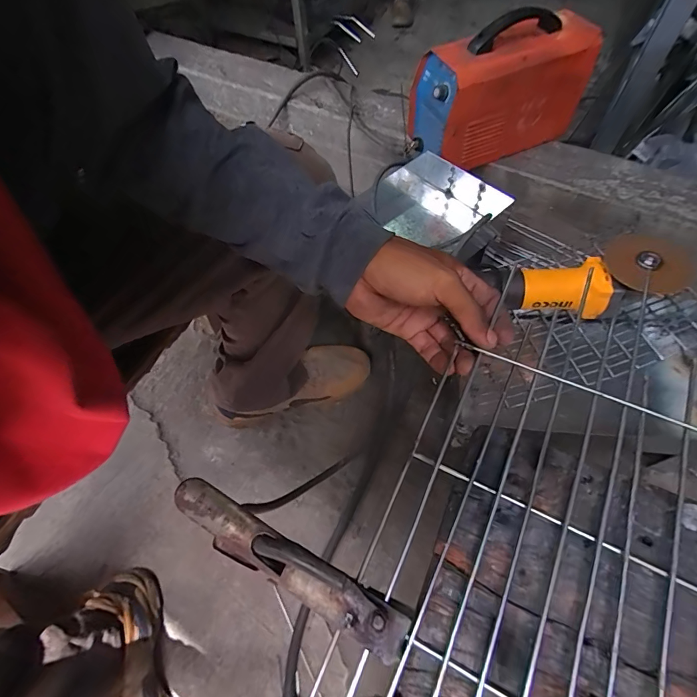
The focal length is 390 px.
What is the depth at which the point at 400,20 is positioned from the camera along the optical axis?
6.053 ft

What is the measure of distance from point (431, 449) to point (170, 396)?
1.648ft

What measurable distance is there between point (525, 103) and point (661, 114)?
3.208ft

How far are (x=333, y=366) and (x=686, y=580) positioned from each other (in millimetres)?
527

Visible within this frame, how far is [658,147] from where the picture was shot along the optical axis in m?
0.944

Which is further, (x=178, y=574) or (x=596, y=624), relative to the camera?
(x=178, y=574)

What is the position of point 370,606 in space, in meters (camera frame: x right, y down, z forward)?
(0.012, 0.142, 0.221)

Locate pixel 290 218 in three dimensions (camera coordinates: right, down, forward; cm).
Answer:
(-4.2, -9.5, 27.8)

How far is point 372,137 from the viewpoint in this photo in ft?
3.004

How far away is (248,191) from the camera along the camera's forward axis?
0.918ft

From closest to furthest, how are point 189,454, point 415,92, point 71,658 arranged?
point 71,658 < point 189,454 < point 415,92

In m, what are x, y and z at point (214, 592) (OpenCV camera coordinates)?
(-0.201, 0.363, 0.601)

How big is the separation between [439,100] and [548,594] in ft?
2.586

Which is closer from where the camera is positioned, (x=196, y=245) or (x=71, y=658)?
(x=196, y=245)

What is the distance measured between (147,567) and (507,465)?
606 millimetres

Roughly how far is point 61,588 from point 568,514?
0.735 meters

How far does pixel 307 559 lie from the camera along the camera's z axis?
0.231 metres

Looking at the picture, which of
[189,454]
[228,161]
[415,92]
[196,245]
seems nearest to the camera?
[228,161]

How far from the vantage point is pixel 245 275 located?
36.0 cm

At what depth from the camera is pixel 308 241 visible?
0.281 meters

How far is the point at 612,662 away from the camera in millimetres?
215

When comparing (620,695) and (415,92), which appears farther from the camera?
(415,92)

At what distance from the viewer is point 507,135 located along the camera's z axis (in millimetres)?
781
